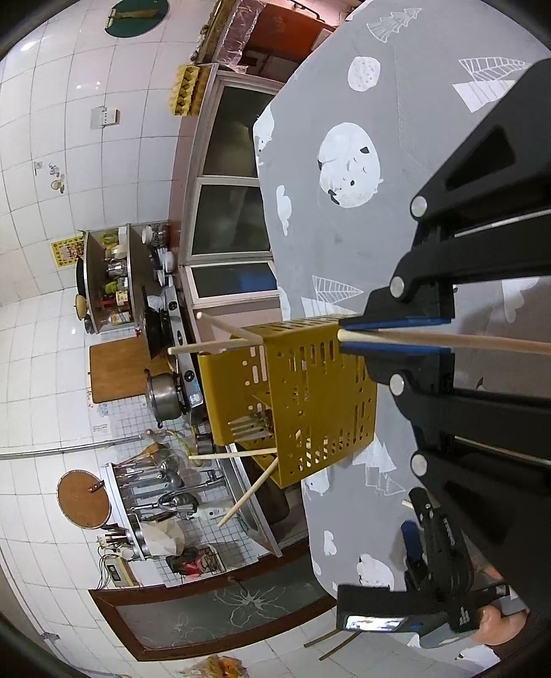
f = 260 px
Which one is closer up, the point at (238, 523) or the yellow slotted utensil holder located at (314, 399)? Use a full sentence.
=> Checking the point at (238, 523) against the yellow slotted utensil holder located at (314, 399), the one with less depth is the yellow slotted utensil holder located at (314, 399).
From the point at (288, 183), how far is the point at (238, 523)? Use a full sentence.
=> The distance from the point at (288, 183) to the point at (238, 523) is 159.9cm.
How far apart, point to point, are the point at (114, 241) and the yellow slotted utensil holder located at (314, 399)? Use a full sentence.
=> The distance from the point at (114, 241) to the yellow slotted utensil holder located at (314, 399) is 189.8cm.
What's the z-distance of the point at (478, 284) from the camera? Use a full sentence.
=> The depth of the point at (478, 284) is 15.1cm.
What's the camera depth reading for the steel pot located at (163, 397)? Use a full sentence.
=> The steel pot located at (163, 397) appears at a camera distance of 115.0cm.
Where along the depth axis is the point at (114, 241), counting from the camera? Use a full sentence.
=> Along the camera's viewing axis, the point at (114, 241) is 150.0cm out.
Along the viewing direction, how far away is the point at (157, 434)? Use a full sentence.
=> Seen from the camera, the point at (157, 434) lies at a depth of 132.4cm.
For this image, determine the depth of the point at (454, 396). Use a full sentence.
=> Relative to the camera, the point at (454, 396) sits at a depth of 5.5cm.
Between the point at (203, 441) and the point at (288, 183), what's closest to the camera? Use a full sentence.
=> Of the point at (203, 441) and the point at (288, 183), the lower depth value goes to the point at (288, 183).
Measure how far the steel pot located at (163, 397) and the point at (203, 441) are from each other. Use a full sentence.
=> The Euclidean distance from the steel pot located at (163, 397) to the point at (203, 441) measures 34.5cm.
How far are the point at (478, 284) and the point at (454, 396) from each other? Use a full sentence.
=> The straight-line distance between the point at (478, 284) and the point at (454, 396) is 15.2cm.
